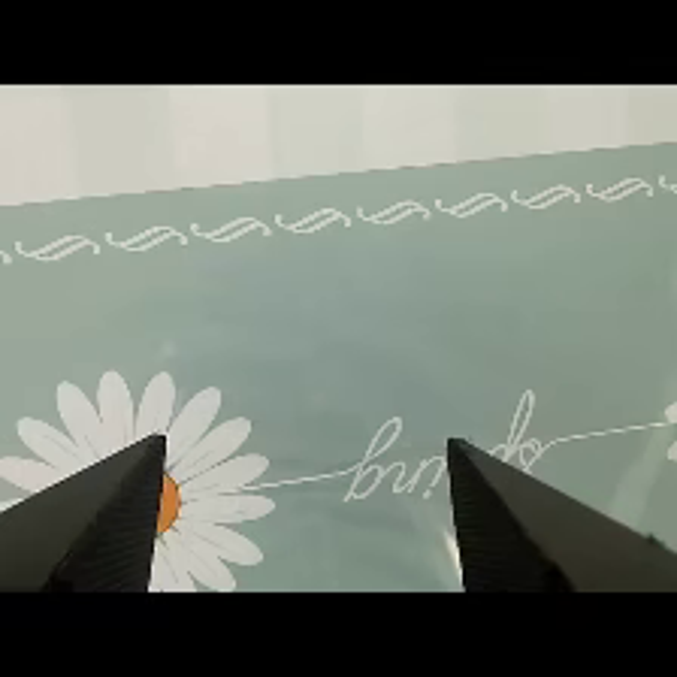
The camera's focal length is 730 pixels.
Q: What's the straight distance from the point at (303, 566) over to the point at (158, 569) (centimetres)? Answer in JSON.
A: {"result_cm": 6.6}
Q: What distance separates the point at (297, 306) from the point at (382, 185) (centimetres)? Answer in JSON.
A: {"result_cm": 6.2}
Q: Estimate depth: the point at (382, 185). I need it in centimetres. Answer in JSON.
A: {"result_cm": 30.5}
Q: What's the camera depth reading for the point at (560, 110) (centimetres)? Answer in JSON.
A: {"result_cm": 31.1}
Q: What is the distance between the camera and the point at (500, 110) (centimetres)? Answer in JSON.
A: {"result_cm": 30.7}
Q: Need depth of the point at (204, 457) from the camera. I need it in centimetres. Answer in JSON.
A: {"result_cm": 31.6}
